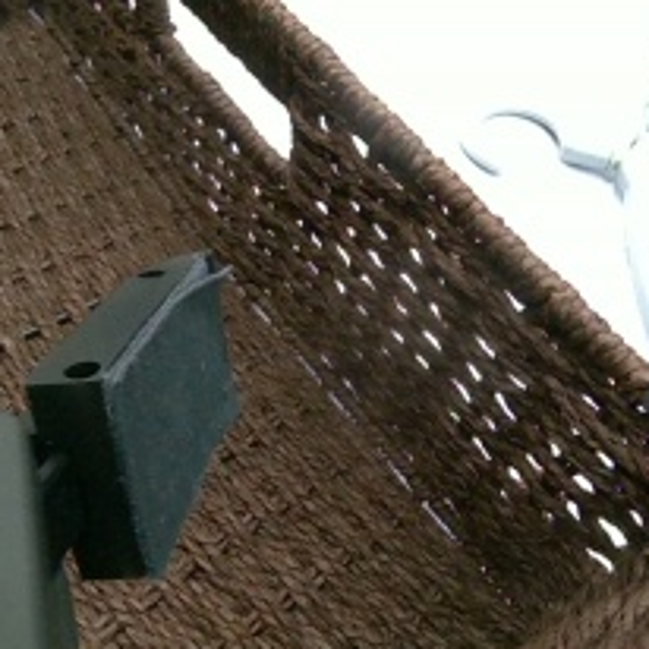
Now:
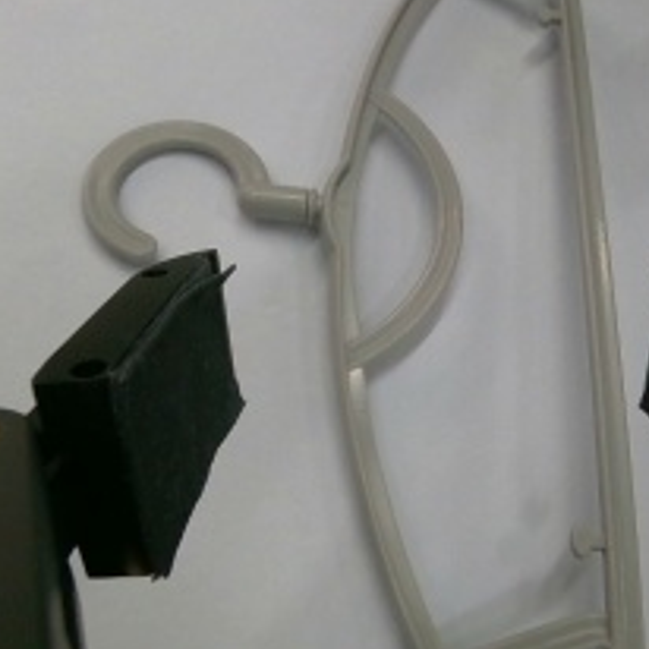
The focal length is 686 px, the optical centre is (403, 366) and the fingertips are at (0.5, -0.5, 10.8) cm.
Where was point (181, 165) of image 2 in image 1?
[524, 125]
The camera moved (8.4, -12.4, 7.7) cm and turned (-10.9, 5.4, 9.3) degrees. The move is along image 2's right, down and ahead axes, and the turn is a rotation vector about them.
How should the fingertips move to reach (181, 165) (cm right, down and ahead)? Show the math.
Match in image 1: (524, 125)
Lens distortion: small
With the camera's turn undone = (524, 125) rotated by (10.9, -5.4, -9.3) degrees = (412, -43)
Shift in x = 412 - 181 = 231 px
Pixels from centre = 412 - 403 = 9 px
Depth = (focal length * move right - pixels from centre * move ahead) / shift = (686 * 8.4 - 9 * 7.7) / 231 = (5762.4 - 69.3) / 231 = 5693.1 / 231 = 24.6 cm
Right of the camera = (x - centre x) * depth / focal length = (181 - 403) * 24.6 / 686 = -8.0 cm
Down from the camera = (y - centre y) * depth / focal length = (165 - 366) * 24.6 / 686 = -7.2 cm
Offset = (right, down, depth) - fingertips = (-8.0, -7.2, 24.6) - (0.5, -0.5, 10.8) = (-8.5, -6.7, 13.8) cm
Between the fingers? no
